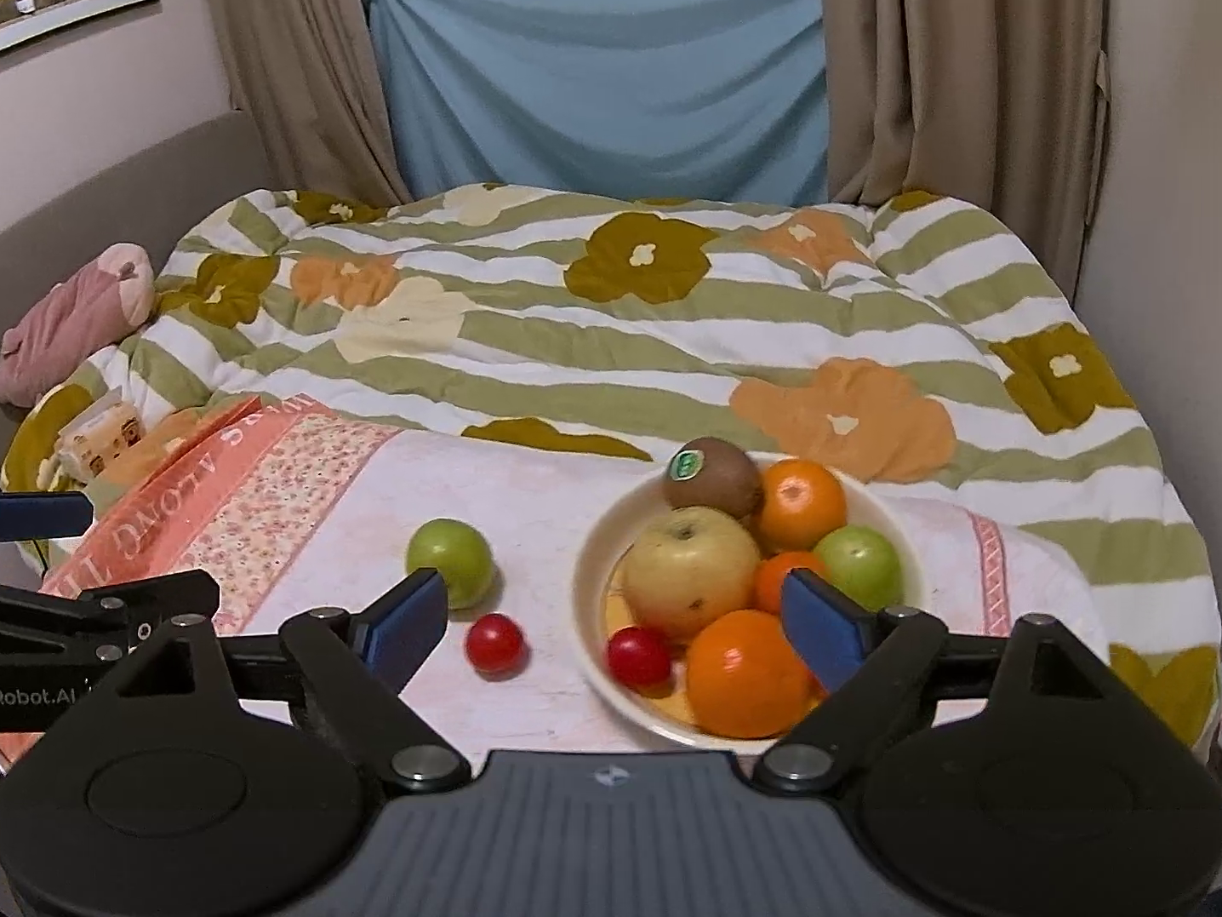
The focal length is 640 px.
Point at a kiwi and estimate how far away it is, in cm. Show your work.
Position in the image: (710, 474)
Endpoints: (667, 467), (763, 487)
Apparent span = √((763 − 667)² + (487 − 467)²) = 98 px
Actual span ≈ 5.7 cm
Depth = focal length × actual span / apparent span = 640 × 5.7 / 98 = 37.2 cm
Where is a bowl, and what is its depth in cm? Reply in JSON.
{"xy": [591, 619], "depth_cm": 33.5}
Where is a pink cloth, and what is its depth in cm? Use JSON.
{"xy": [201, 490], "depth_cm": 46.7}
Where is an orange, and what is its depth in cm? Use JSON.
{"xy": [745, 670], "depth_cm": 26.1}
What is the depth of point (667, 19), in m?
1.26
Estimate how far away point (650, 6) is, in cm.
124.4
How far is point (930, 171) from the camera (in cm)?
105.0
